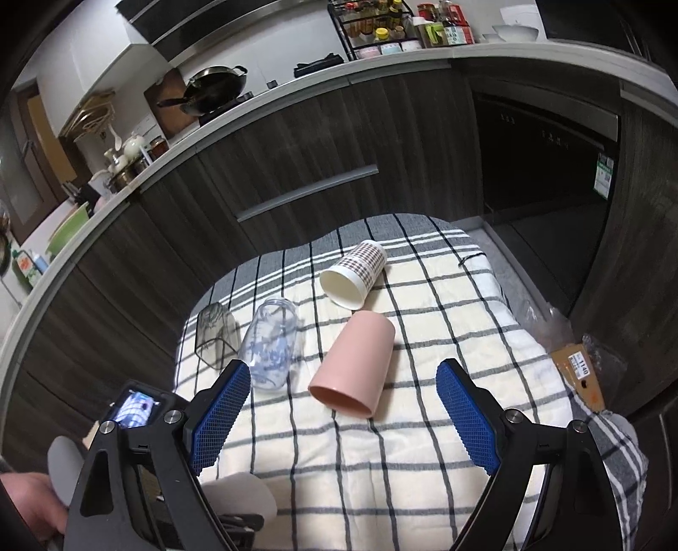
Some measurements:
<question>Using the patterned paper cup at (354, 273) as the anchor, which vertical direction in the image is the pink cup at (354, 368)? Pick up or down.
[A] down
[B] up</question>
<answer>A</answer>
<question>Is the patterned paper cup at (354, 273) more than 3 cm wide from edge to edge?
[A] Yes
[B] No</question>
<answer>A</answer>
